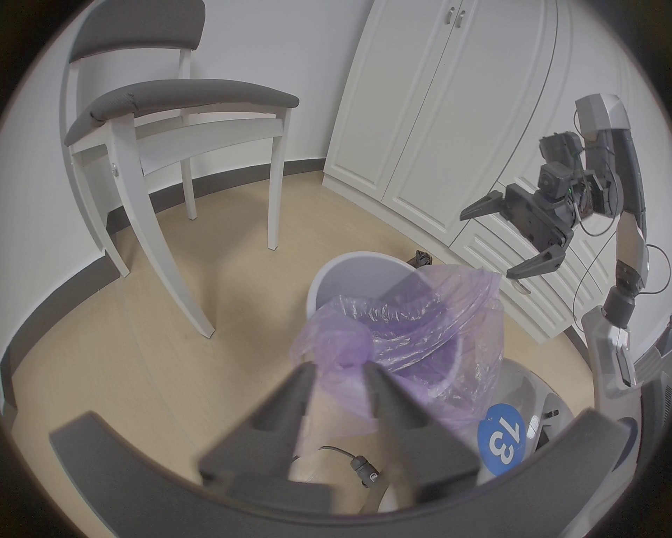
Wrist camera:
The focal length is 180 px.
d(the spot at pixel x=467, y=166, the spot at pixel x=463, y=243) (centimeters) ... 33.2
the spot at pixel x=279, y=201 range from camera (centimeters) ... 47.4
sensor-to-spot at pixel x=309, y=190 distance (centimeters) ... 96.4
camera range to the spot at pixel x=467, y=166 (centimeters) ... 55.3
